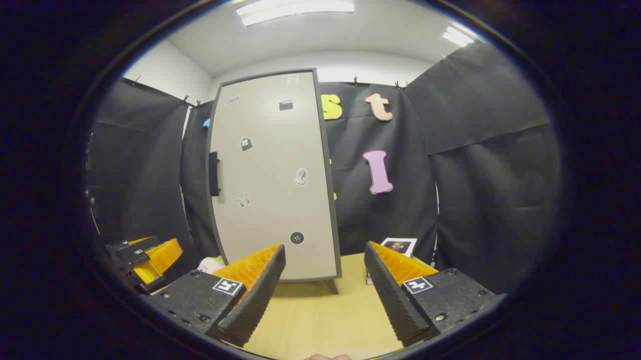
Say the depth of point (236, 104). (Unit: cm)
42.9
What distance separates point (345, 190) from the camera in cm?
104.5
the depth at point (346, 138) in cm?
108.2
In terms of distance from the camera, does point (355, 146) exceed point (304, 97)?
yes
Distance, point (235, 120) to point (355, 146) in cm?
82.0
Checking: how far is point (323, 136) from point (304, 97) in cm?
17.3
